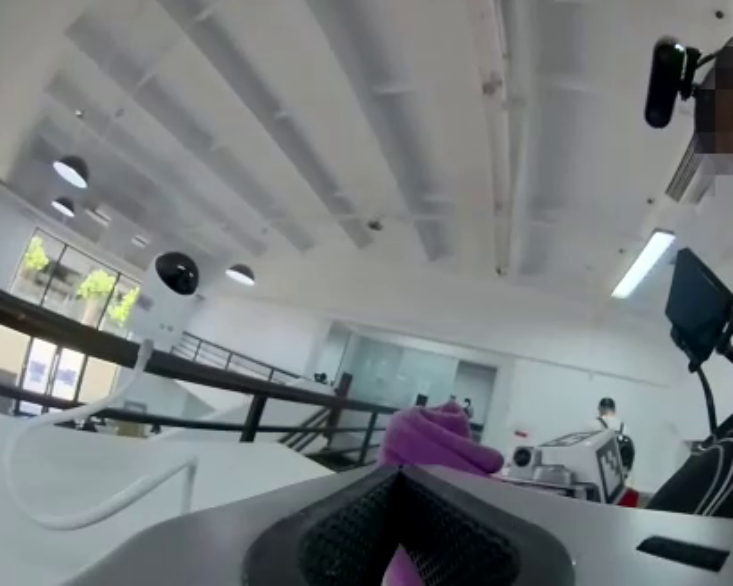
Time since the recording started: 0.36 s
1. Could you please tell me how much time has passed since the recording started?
0.36 s have passed since the recording started.
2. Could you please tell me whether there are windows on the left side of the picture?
Yes, there are.
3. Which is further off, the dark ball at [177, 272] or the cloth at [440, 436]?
The dark ball, it's more distant.
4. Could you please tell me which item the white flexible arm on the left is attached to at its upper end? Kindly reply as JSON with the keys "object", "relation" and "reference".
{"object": "white flexible arm", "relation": "attached under", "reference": "white device with a round black front"}
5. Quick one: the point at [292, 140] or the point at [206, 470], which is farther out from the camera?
Probably the point at [292, 140].
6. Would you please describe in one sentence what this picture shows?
A tilted view from a gripper inside a bright, white-walled room, with soft fabric just beyond the gripper, dark railings, some equipment and a person in the background.
